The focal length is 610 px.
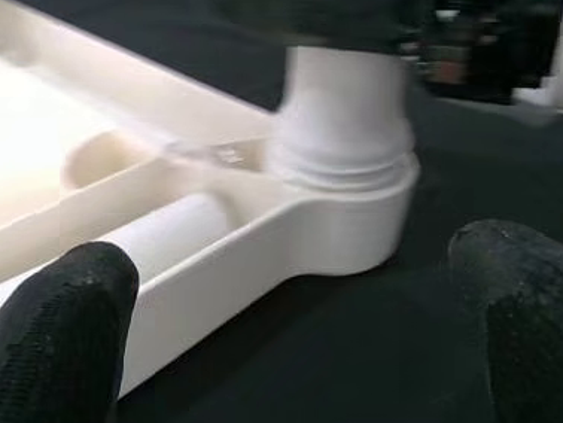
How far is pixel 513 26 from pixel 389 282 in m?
0.124

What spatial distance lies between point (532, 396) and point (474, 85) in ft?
0.374

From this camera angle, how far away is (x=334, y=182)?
0.231 meters

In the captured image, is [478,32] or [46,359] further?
[478,32]

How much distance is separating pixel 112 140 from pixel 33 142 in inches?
1.98

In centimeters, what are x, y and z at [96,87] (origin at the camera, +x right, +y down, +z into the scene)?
(-11.0, -7.3, 35.3)

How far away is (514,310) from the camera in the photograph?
8.1cm

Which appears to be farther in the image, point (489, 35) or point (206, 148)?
point (206, 148)

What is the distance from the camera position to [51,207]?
0.224m

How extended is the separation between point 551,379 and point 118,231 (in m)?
0.175

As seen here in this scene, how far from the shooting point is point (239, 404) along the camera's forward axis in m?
0.205

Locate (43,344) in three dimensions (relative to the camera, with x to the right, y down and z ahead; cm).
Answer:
(-2.7, 1.5, 7.0)

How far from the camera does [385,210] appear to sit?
23.7cm

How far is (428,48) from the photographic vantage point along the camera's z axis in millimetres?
170

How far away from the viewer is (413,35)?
6.75 inches

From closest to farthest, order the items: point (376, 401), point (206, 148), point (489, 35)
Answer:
point (489, 35), point (376, 401), point (206, 148)

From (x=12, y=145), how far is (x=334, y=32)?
202 millimetres

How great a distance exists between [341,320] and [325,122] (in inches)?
2.98

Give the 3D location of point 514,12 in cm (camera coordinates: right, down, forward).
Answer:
(5.9, -5.0, 15.5)

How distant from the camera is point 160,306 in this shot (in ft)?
0.621

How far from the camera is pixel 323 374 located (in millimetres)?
217

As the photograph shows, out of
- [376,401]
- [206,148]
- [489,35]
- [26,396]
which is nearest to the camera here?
[26,396]

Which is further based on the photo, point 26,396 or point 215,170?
point 215,170
